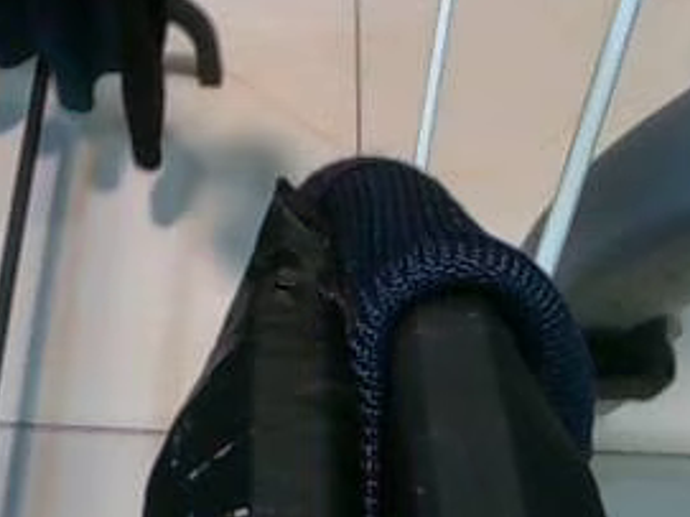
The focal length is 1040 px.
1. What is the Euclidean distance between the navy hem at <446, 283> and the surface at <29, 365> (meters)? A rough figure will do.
About 0.86 m apart.
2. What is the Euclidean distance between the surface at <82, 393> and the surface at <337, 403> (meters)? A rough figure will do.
About 0.84 m apart.
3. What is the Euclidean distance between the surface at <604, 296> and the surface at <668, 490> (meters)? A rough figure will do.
About 0.42 m apart.
